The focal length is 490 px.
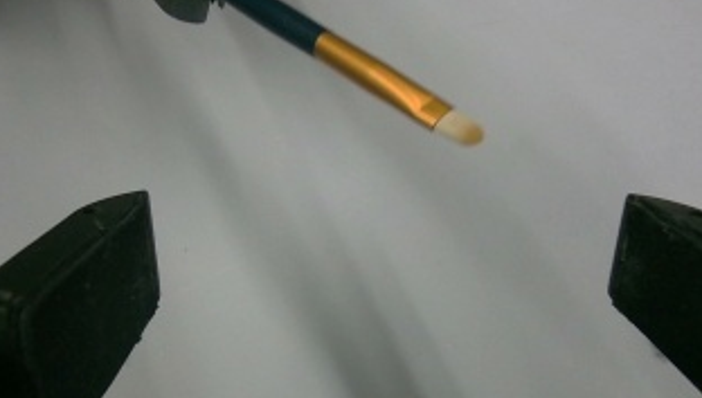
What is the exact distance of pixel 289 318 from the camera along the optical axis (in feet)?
0.554

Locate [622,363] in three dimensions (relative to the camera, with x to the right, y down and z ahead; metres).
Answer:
(0.084, 0.051, 0.155)

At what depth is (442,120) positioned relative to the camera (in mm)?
95

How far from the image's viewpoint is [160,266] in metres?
0.179

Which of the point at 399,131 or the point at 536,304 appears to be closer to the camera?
the point at 536,304

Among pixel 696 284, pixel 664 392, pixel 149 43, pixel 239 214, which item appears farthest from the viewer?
pixel 149 43

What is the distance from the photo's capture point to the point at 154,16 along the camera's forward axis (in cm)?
22.4

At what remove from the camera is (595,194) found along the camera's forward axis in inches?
6.92

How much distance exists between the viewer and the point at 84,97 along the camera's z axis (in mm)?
210

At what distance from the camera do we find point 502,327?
16.2 cm

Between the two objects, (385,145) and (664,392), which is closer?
(664,392)

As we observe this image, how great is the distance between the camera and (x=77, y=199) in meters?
0.192

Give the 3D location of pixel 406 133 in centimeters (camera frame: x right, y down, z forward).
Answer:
(2.1, -2.6, 19.1)

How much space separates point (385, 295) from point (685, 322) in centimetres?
10.2

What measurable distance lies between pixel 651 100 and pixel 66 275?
0.662 feet

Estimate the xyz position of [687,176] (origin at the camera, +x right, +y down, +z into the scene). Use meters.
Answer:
(0.120, -0.008, 0.175)

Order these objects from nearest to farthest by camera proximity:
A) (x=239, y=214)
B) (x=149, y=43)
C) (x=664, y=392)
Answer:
(x=664, y=392) → (x=239, y=214) → (x=149, y=43)

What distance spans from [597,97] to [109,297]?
183mm

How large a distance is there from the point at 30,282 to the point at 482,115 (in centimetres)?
16.5

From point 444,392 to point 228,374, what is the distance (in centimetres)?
7.1

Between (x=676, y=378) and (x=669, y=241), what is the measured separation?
0.336 ft

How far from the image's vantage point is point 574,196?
0.577 feet
